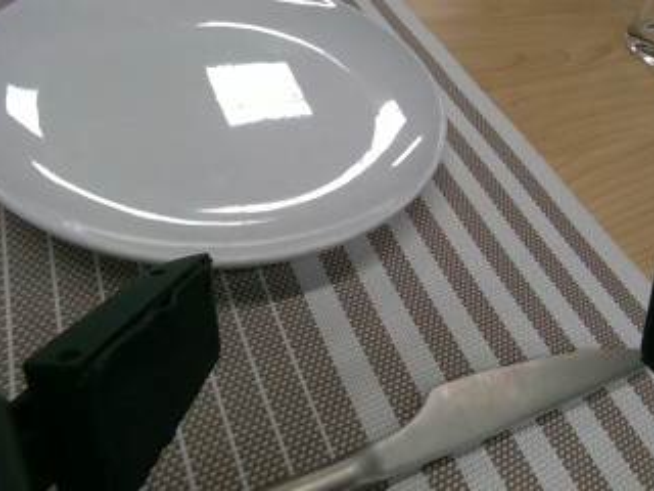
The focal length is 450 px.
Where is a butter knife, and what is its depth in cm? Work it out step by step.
Pixel: (469, 416)
Edges: (436, 387), (465, 450)
Span in pixels = √((465 − 436)² + (450 − 387)²) = 69 px
True span ≈ 2.1 cm
Distance = focal length × true span ÷ span in pixels = 450 × 2.1 ÷ 69 = 13.7 cm
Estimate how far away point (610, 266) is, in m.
0.206
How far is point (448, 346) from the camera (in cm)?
16.4
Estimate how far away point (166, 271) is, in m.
0.077
